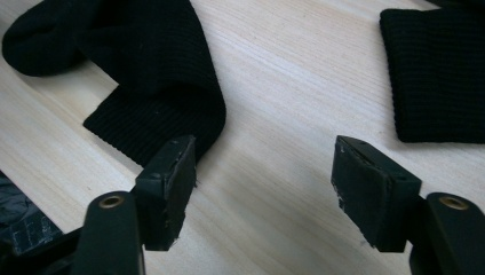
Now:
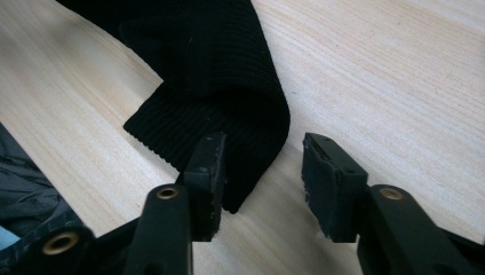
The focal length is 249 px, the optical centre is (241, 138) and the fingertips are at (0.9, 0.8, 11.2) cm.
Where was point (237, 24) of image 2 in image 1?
[179, 30]
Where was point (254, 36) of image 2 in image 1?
[193, 39]
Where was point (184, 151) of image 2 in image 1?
[134, 140]
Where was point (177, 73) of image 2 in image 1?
[129, 76]
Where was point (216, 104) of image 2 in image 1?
[164, 100]
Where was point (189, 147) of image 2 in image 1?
[139, 136]
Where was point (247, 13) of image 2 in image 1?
[189, 20]
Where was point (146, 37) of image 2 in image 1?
[100, 44]
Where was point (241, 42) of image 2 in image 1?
[182, 45]
